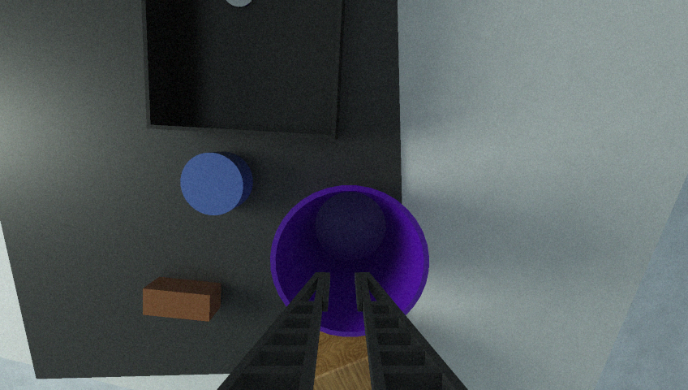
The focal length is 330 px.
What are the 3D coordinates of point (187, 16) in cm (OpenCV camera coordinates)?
(-11.3, -12.9, 24.0)

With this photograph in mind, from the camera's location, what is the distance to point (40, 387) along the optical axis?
1.022 meters

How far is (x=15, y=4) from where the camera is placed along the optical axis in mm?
245

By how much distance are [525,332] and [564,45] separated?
22.7 centimetres

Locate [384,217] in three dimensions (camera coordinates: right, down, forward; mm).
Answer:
(32, 17, 258)

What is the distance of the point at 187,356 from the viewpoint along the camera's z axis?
0.289 meters

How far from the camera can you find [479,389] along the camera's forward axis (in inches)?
11.38

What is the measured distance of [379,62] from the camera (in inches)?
9.65

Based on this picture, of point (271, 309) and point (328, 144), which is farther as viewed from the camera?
point (271, 309)

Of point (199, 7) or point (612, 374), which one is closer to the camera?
point (199, 7)

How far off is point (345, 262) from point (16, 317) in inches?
11.48

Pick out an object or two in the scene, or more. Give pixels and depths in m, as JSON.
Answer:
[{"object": "cylinder", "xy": [216, 182], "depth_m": 0.239}, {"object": "tray", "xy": [244, 67], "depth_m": 0.245}, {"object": "cup", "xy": [349, 249], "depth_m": 0.265}, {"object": "block", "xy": [341, 363], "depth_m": 0.225}]

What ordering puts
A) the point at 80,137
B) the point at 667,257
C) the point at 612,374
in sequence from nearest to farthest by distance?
1. the point at 80,137
2. the point at 667,257
3. the point at 612,374

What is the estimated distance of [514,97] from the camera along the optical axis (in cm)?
24.8

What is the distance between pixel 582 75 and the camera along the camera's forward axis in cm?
24.4

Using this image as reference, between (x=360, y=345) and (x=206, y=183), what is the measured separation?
0.159 m

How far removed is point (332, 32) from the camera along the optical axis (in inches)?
9.43

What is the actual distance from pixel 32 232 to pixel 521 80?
405 mm
